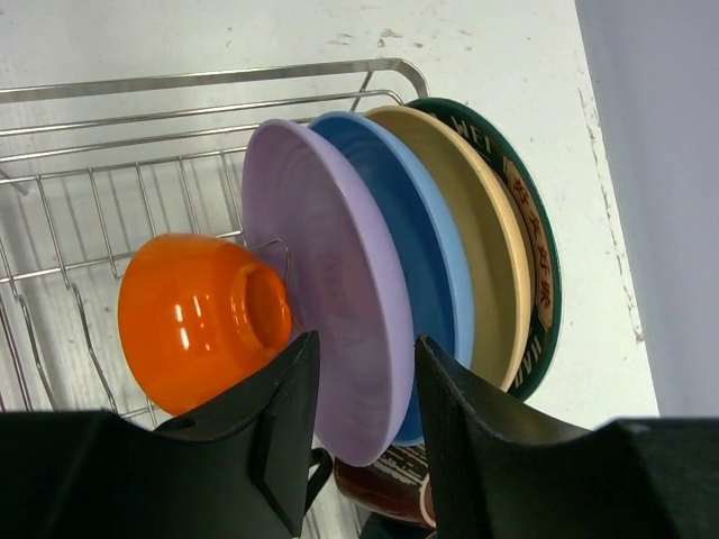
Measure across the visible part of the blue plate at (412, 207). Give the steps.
Actual size ≈ 12.7 cm
Edge pixels: (351, 113), (472, 349)
Size in the image = √((472 - 351)² + (349 - 113)²) = 265 px
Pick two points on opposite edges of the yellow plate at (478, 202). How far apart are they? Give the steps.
Actual size ≈ 13.1 cm
Edge pixels: (418, 111), (521, 358)
Size in the image = √((521 - 418)² + (358 - 111)²) = 268 px
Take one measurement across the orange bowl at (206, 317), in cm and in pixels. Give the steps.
Actual size ≈ 9.0 cm
Edge pixels: (125, 352), (269, 267)
Size in the image = √((269 - 125)² + (352 - 267)²) = 167 px
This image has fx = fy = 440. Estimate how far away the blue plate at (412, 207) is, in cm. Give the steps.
Depth = focal length × actual size / size in the image = 440 × 12.7 / 265 = 21.1 cm
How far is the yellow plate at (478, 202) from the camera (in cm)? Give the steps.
Depth = focal length × actual size / size in the image = 440 × 13.1 / 268 = 21.5 cm
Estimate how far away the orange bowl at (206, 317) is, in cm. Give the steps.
Depth = focal length × actual size / size in the image = 440 × 9.0 / 167 = 23.7 cm
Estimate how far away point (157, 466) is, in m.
0.044
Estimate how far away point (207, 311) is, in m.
0.236
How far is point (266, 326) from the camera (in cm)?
26.3
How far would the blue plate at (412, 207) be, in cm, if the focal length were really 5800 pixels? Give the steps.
Depth = focal length × actual size / size in the image = 5800 × 12.7 / 265 = 278.0 cm
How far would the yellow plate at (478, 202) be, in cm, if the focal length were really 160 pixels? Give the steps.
Depth = focal length × actual size / size in the image = 160 × 13.1 / 268 = 7.8 cm
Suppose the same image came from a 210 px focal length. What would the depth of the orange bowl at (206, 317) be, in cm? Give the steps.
Depth = focal length × actual size / size in the image = 210 × 9.0 / 167 = 11.3 cm
